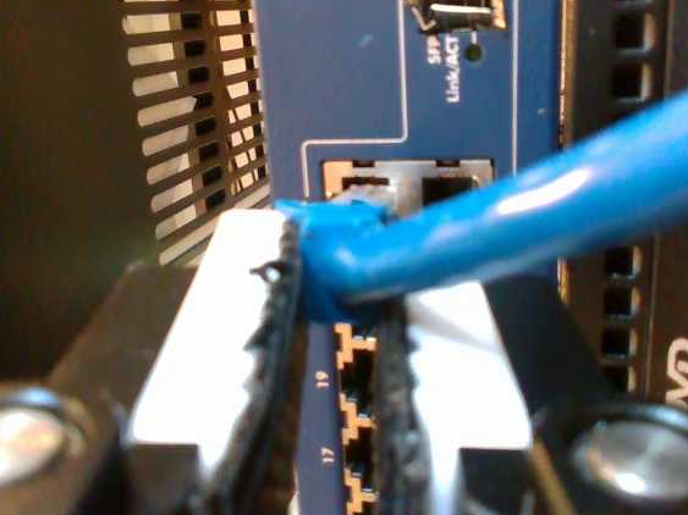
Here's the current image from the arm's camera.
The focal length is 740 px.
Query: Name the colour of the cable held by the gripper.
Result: Bright blue
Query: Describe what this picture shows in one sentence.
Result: A gripper with black and white fingers holds a cable at the ports of a piece of network equipment.
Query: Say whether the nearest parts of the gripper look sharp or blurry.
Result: Blurry
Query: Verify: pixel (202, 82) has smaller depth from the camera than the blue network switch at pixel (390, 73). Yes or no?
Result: No.
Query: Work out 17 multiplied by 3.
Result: 51
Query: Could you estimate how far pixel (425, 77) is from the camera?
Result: 10.1 cm.
